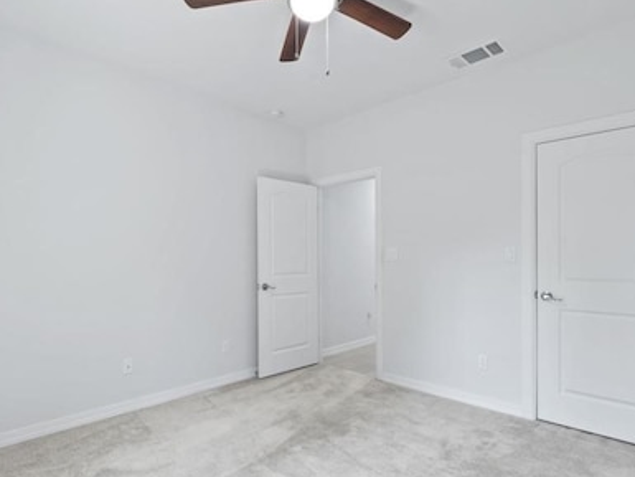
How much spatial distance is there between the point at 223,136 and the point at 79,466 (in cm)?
291

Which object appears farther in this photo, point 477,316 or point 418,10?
point 477,316

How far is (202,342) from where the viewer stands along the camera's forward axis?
11.7 ft

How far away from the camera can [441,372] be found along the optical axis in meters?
3.44

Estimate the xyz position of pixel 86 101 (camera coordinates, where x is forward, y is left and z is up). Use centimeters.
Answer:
(300, 174, 101)

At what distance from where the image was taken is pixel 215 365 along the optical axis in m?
3.66

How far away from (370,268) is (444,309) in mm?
2401

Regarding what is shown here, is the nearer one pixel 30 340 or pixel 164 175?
pixel 30 340

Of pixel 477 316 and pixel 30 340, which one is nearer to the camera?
pixel 30 340

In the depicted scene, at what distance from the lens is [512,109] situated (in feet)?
10.4

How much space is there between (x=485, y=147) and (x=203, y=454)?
3.05m

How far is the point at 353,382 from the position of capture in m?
3.77

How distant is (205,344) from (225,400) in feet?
1.91

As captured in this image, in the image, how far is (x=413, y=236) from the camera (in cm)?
372

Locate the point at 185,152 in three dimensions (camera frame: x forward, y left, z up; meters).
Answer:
(3.58, 1.19, 0.75)

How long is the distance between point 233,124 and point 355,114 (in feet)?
4.12

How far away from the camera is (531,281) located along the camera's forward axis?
299 centimetres

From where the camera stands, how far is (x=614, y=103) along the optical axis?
2.74 m

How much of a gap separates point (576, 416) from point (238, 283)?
2958 millimetres

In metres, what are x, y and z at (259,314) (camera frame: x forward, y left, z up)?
(3.92, 0.59, -0.78)

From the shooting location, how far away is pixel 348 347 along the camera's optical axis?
17.2ft
